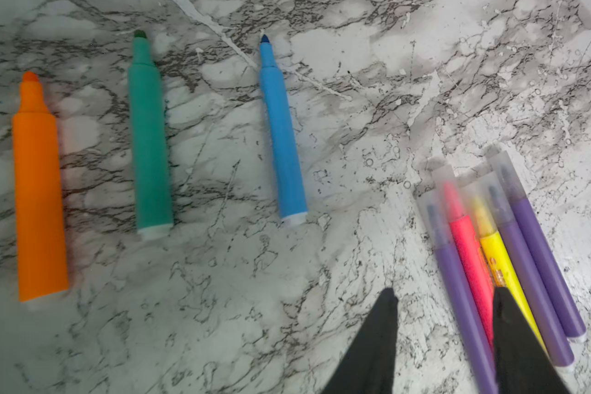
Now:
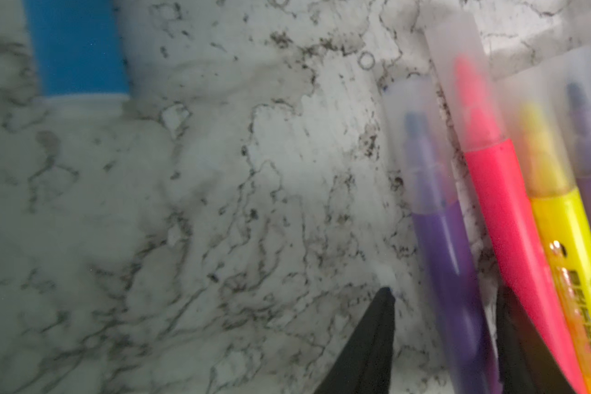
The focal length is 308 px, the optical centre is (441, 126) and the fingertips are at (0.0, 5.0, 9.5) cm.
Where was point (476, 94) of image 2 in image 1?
[452, 197]
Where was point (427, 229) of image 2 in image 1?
[442, 256]
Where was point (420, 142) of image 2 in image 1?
[436, 216]
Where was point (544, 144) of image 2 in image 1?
[482, 213]
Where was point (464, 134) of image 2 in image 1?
[448, 214]
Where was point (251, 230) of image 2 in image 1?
[359, 272]
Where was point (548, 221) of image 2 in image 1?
[487, 248]
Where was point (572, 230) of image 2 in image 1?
[498, 250]
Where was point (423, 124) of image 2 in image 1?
[436, 209]
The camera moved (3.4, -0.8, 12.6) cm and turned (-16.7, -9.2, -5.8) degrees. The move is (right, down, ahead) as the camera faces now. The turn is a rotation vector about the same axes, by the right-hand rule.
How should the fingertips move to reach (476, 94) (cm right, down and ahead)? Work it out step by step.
Same point in image 1: (452, 197)
Lens distortion: small, but non-square pixels can throw off triangulation
Depth by eye ≈ 9.2 cm
Right of the camera = (x - centre x) * depth / focal length = (476 - 441) * 9.2 / 308 = 1.0 cm
Down from the camera = (y - centre y) * depth / focal length = (94 - 126) * 9.2 / 308 = -1.0 cm
Offset = (right, down, depth) - fingertips = (1.0, -1.0, 9.2) - (0.0, 5.0, 9.5) = (1.0, -6.0, -0.3) cm
If I closed now, would that point be between the fingertips? no
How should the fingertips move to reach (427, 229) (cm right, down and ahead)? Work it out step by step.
Same point in image 1: (442, 256)
Lens distortion: small, but non-square pixels can throw off triangulation
Depth by eye ≈ 9.1 cm
Right of the camera ≈ -0.4 cm
Down from the camera ≈ 2.8 cm
Offset = (right, down, depth) - fingertips = (-0.4, 2.8, 9.1) - (0.0, 5.0, 9.5) = (-0.4, -2.2, -0.4) cm
If I closed now, would that point be between the fingertips? no
